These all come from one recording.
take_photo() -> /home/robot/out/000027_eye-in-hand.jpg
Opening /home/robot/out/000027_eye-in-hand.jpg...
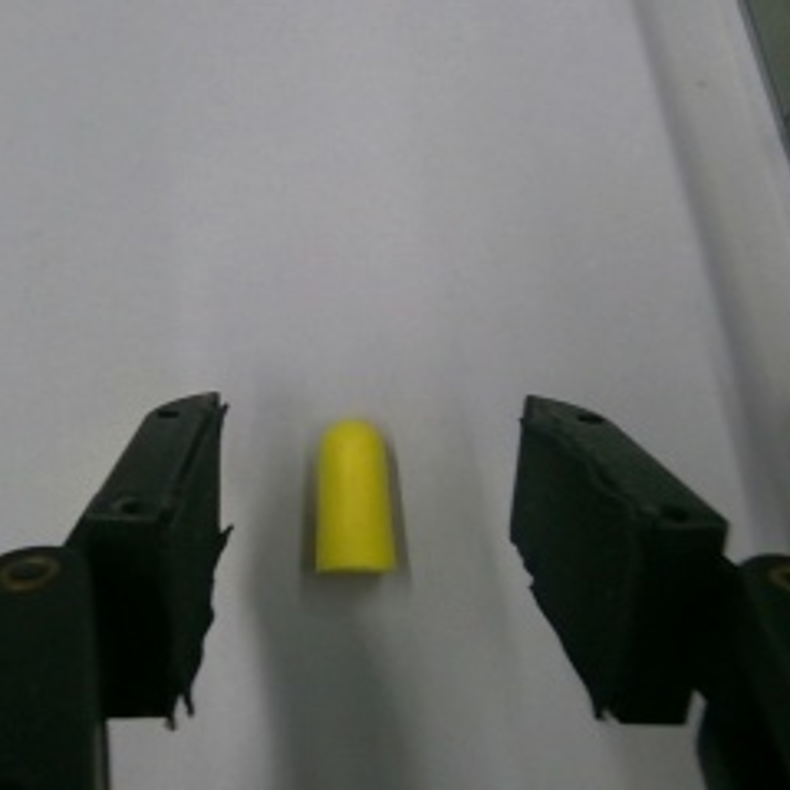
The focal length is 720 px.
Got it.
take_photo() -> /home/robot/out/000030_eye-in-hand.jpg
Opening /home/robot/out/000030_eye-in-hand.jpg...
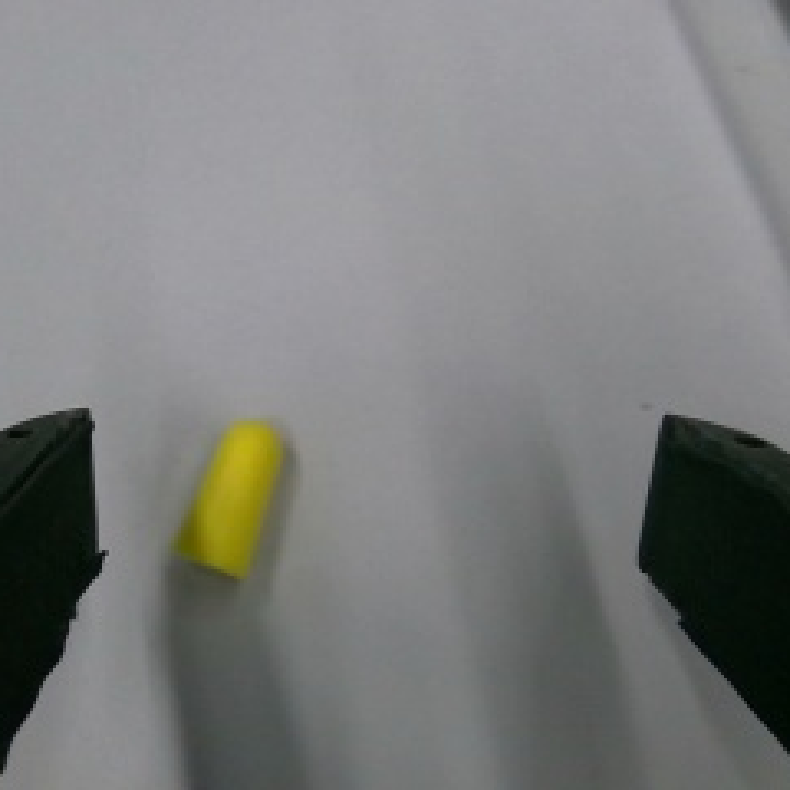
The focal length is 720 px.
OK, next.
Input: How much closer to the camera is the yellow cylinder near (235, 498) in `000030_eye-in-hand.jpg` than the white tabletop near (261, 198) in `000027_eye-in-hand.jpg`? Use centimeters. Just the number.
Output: 2.3
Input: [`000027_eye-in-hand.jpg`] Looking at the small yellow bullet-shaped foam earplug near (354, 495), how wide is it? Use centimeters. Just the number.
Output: 1.1
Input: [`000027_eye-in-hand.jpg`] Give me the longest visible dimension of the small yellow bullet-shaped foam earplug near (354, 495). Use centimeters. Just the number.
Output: 2.4
